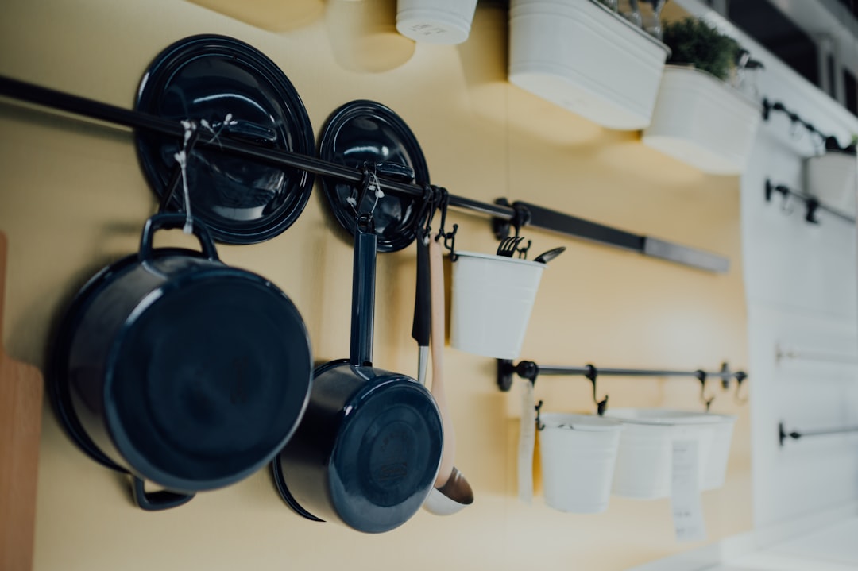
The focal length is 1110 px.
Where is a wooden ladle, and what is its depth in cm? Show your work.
Location: (447, 472)
Edge pixels: (431, 240), (450, 513)
Span in the image = √((450 − 431)² + (513 − 240)²) = 274 px
Physical span ≈ 31.4 cm
Depth = focal length × physical span / span in the image = 1110 × 31.4 / 274 = 127.2 cm
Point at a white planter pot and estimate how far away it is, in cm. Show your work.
Location: (703, 121)
Edge pixels: (658, 90), (749, 152)
Span in the image = √((749 − 658)² + (152 − 90)²) = 110 px
Physical span ≈ 16.9 cm
Depth = focal length × physical span / span in the image = 1110 × 16.9 / 110 = 170.5 cm
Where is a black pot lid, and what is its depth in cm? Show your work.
Location: (231, 114)
Edge pixels: (186, 39), (270, 237)
Span in the image = √((270 − 186)² + (237 − 39)²) = 215 px
Physical span ≈ 22.3 cm
Depth = focal length × physical span / span in the image = 1110 × 22.3 / 215 = 115.1 cm
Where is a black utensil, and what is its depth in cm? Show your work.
Location: (421, 307)
Edge pixels: (421, 229), (421, 384)
Span in the image = 384 − 229 = 155 px
Physical span ≈ 17.5 cm
Depth = focal length × physical span / span in the image = 1110 × 17.5 / 155 = 125.3 cm
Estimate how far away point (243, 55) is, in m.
1.169
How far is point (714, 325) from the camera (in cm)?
192.6
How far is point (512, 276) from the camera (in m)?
1.274
